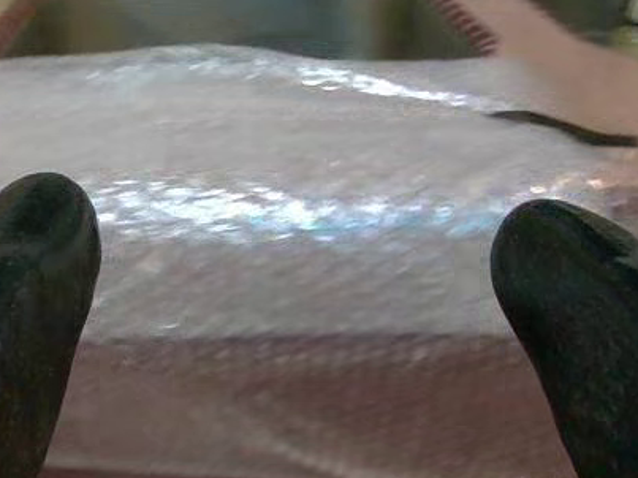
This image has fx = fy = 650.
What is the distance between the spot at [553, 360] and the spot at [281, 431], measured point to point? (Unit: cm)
I get 29.9 cm.
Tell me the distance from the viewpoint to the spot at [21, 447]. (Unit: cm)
Around 7.0 cm.
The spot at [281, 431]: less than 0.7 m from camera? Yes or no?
yes
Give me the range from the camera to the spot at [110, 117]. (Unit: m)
It's about 0.330 m away.
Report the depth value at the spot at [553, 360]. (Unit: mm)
Somewhere near 91 mm.
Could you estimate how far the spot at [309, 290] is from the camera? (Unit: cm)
It's about 29.7 cm away.
